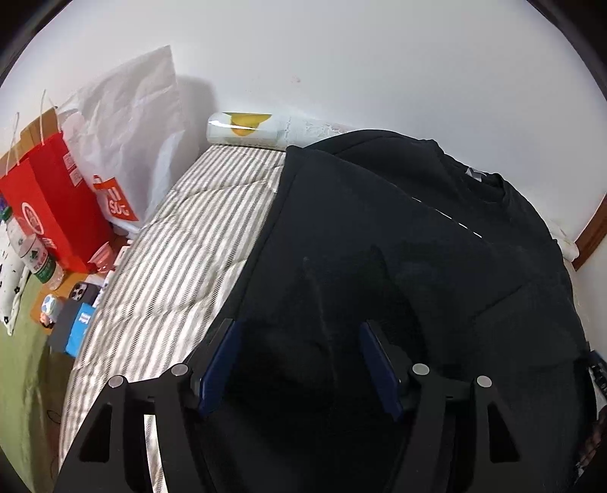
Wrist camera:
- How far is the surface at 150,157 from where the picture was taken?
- 25.9 cm
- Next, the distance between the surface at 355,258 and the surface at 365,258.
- 0.8 cm
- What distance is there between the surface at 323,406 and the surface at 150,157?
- 35.5 cm
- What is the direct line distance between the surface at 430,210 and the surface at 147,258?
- 28.2 cm
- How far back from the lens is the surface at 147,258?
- 17.4 cm
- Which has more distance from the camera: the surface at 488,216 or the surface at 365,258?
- the surface at 488,216
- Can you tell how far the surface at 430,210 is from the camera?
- 21.9 cm
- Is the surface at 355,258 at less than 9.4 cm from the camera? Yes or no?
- no
